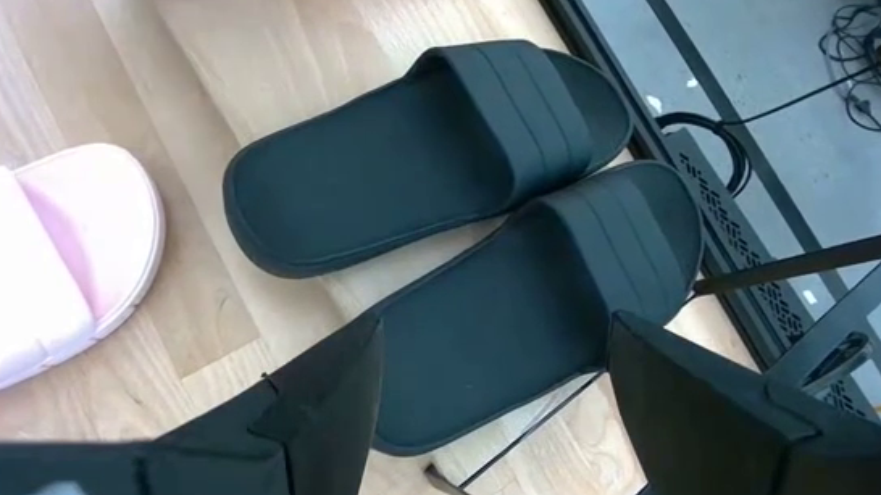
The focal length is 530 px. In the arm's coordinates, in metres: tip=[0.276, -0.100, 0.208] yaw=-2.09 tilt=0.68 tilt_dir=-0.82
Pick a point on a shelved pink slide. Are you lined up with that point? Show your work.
Shelved pink slide: at (44, 239)
Spot straight below the gripper: (373, 375)
Error right in the picture ≈ -0.165 m
Error up in the picture ≈ 0.060 m
Picture right, in the arm's axes = (cos(yaw), sin(yaw)) = (cos(-2.09), sin(-2.09)) = (-0.496, -0.868)
Picture up, in the arm's axes = (-sin(yaw), cos(yaw)) = (0.868, -0.496)
Move = error right · picture right + error up · picture up = -0.165 · (-0.496, -0.868) + 0.060 · (0.868, -0.496) = (0.134, 0.113) m
Target = tip + move = (0.276, -0.100) + (0.134, 0.113) = (0.410, 0.013) m
Length of the move = √(0.134² + 0.113²) = 0.175 m
Lined up (within 0.02 m)? 0.175 ≥ 0.02, so no
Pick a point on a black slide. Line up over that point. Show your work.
Black slide: at (499, 121)
Spot straight below the gripper: (373, 375)
Error right in the picture ≈ 0.048 m
Error up in the picture ≈ 0.122 m
Picture right, in the arm's axes = (cos(yaw), sin(yaw)) = (cos(-2.09), sin(-2.09)) = (-0.496, -0.868)
Picture up, in the arm's axes = (-sin(yaw), cos(yaw)) = (0.868, -0.496)
Move = error right · picture right + error up · picture up = 0.048 · (-0.496, -0.868) + 0.122 · (0.868, -0.496) = (0.082, -0.102) m
Target = tip + move = (0.276, -0.100) + (0.082, -0.102) = (0.358, -0.202) m
Length of the move = √(0.082² + (-0.102)²) = 0.131 m
Lined up to begin with (within 0.02 m)? 0.131 ≥ 0.02, so no
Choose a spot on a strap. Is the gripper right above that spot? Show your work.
Strap: at (507, 73)
Spot straight below the gripper: (373, 375)
Error right in the picture ≈ 0.053 m
Error up in the picture ≈ 0.151 m
Picture right, in the arm's axes = (cos(yaw), sin(yaw)) = (cos(-2.09), sin(-2.09)) = (-0.496, -0.868)
Picture up, in the arm's axes = (-sin(yaw), cos(yaw)) = (0.868, -0.496)
Move = error right · picture right + error up · picture up = 0.053 · (-0.496, -0.868) + 0.151 · (0.868, -0.496) = (0.105, -0.121) m
Target = tip + move = (0.276, -0.100) + (0.105, -0.121) = (0.381, -0.221) m
Length of the move = √(0.105² + (-0.121)²) = 0.160 m
Lined up (within 0.02 m)? 0.160 ≥ 0.02, so no
